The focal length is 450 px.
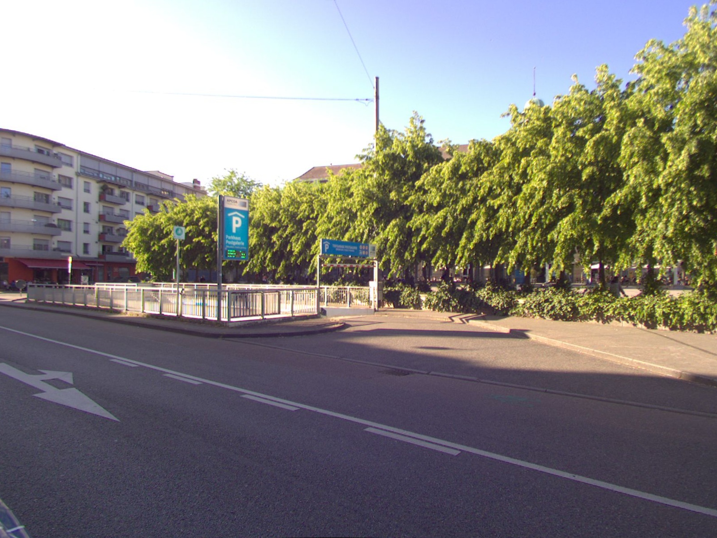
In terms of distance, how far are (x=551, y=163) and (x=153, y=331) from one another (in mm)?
13325

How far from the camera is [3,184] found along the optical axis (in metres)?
49.8

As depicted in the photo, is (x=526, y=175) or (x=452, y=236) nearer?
(x=526, y=175)

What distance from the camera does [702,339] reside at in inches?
421

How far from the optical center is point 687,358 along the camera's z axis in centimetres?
849

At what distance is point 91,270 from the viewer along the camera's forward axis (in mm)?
56205

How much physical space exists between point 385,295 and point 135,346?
1313 centimetres

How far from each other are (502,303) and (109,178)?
65.4m

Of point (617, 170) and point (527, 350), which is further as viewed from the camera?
point (617, 170)

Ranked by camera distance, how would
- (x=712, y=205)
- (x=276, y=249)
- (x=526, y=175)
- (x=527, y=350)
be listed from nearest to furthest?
(x=527, y=350)
(x=712, y=205)
(x=526, y=175)
(x=276, y=249)

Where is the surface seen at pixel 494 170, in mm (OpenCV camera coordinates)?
(4562, -3212, 15286)

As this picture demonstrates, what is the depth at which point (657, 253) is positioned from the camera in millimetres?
12467

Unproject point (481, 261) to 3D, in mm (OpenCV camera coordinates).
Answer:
(4428, -268, 16482)

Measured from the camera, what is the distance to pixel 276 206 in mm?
27568

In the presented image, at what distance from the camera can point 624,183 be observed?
1268 cm

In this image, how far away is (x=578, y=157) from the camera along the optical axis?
1355 cm

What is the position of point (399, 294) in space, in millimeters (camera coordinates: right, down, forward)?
(1872, 1149, 21026)

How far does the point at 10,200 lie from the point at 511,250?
58007mm

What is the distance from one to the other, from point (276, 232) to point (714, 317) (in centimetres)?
2225

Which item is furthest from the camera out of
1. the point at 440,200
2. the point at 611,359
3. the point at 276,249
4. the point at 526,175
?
the point at 276,249

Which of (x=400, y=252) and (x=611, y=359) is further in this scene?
(x=400, y=252)

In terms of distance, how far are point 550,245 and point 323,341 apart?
836 centimetres

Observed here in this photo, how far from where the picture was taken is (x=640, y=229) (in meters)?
12.5
